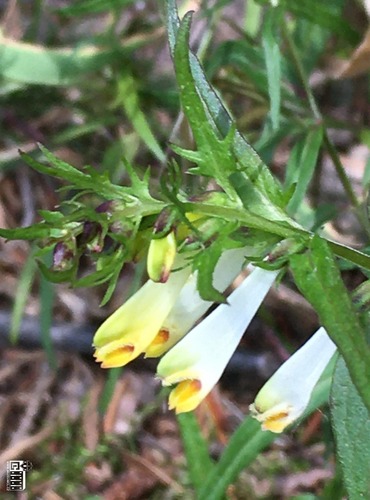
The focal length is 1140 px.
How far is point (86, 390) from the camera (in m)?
0.207
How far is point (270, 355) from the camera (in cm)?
19.3
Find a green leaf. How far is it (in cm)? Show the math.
Location: (272, 64)
Edge pixels: (270, 10), (275, 129)
Span in the image = sqrt((275 - 270)**2 + (129 - 10)**2) = 119 px
Actual span ~ 1.5 cm
Distance = focal length * actual span / span in the image = 1140 * 1.5 / 119 = 14.4 cm
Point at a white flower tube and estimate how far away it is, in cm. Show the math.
Location: (212, 344)
Edge pixels: (169, 407), (267, 271)
Span in the image = sqrt((267 - 169)**2 + (407 - 271)**2) = 168 px
Actual span ~ 1.6 cm
Distance = focal length * actual span / span in the image = 1140 * 1.6 / 168 = 10.9 cm
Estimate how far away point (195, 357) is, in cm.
10.7
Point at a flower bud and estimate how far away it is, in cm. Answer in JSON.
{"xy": [161, 257], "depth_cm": 9.8}
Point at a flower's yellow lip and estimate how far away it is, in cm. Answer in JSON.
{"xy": [114, 355], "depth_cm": 10.4}
